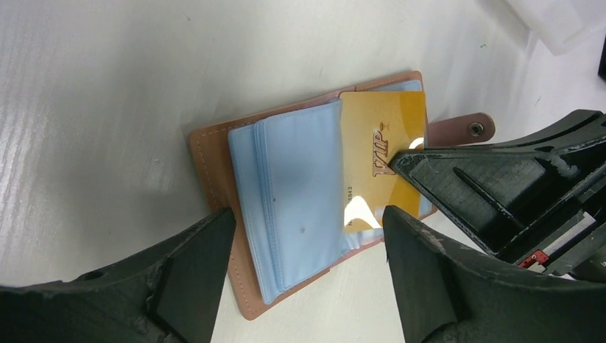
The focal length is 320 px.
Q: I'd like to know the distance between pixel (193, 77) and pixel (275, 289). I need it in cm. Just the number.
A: 11.3
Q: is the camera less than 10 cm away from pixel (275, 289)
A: Nope
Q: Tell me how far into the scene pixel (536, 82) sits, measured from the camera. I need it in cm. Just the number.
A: 33.2
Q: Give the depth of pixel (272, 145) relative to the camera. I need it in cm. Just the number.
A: 15.2
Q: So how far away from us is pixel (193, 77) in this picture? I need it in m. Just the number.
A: 0.137
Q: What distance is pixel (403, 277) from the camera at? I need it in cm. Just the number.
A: 11.2
